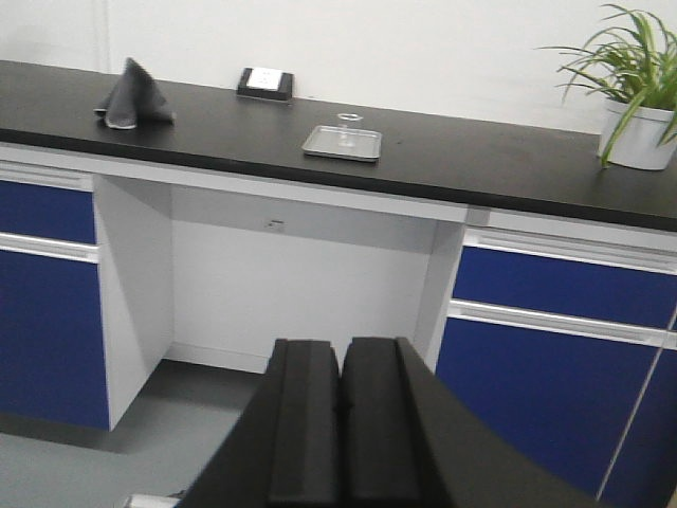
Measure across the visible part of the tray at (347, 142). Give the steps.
Real size ≈ 15.3 cm
Edge pixels: (307, 138), (380, 147)
Size in pixels = √((380 − 307)² + (147 − 138)²) = 74 px
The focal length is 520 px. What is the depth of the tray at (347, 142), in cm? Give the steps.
Distance = focal length × real size ÷ size in pixels = 520 × 15.3 ÷ 74 = 107.5 cm
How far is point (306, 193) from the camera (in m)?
0.94
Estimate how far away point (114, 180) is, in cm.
106.2
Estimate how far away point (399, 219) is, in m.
1.35
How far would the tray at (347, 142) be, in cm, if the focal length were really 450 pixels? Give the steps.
Distance = focal length × real size ÷ size in pixels = 450 × 15.3 ÷ 74 = 93.0 cm
